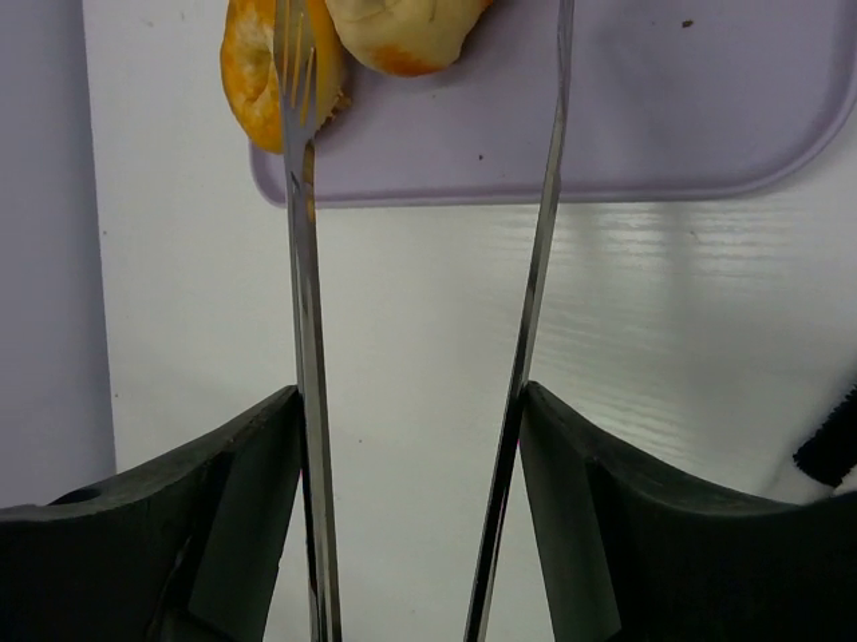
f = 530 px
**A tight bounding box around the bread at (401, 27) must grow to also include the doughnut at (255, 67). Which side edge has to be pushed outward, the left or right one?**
left

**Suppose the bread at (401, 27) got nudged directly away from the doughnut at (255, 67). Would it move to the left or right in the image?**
right

